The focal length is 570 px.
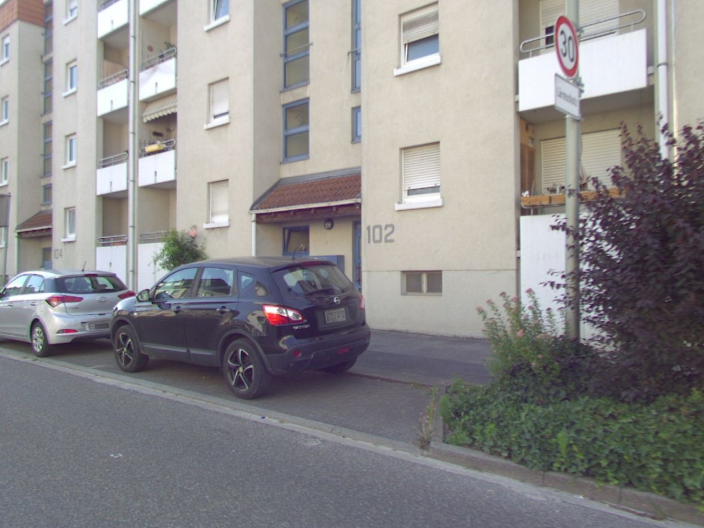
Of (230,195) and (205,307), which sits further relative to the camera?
(230,195)

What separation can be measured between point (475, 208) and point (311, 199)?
431 centimetres

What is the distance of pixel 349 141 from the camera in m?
13.9

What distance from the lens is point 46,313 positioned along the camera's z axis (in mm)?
9389

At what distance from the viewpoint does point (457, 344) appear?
10131mm

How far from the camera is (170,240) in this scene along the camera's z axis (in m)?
15.7

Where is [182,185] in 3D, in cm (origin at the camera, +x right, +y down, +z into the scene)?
(-502, -226, 1670)

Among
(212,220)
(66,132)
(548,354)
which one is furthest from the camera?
(66,132)

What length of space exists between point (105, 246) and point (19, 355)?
463 inches

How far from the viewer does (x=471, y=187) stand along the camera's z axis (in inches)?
419

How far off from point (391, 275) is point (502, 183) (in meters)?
2.95

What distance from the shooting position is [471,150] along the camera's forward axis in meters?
10.7

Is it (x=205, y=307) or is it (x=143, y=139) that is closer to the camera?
(x=205, y=307)

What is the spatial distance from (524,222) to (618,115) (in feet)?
8.46

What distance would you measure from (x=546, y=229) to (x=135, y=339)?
6825mm

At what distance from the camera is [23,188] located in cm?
2496

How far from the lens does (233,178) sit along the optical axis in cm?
1517

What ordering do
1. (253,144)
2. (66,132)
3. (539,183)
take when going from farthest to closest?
(66,132)
(253,144)
(539,183)

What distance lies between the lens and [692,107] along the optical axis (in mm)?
8387

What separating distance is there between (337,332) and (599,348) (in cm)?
276

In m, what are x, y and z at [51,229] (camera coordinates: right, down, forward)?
(-11.93, -1.31, 22.34)

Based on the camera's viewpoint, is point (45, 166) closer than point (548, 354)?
No

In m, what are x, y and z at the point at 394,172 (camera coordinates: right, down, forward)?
(0.88, -1.86, 11.80)
